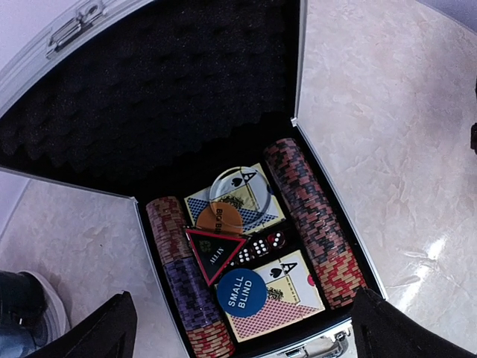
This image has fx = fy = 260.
Query: How far to the left or right of where the gripper is pointing is the case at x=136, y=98? Tell me briefly.
Result: 2.6 inches to the left, roughly.
Query: How far does the arm still need to advance before the fingertips are even with the case? Tell me briefly.
Result: 3.8 inches.
Query: Per the end effector's camera, does it need to go up or down to point at the case? Tell me briefly.
Result: Shift up.
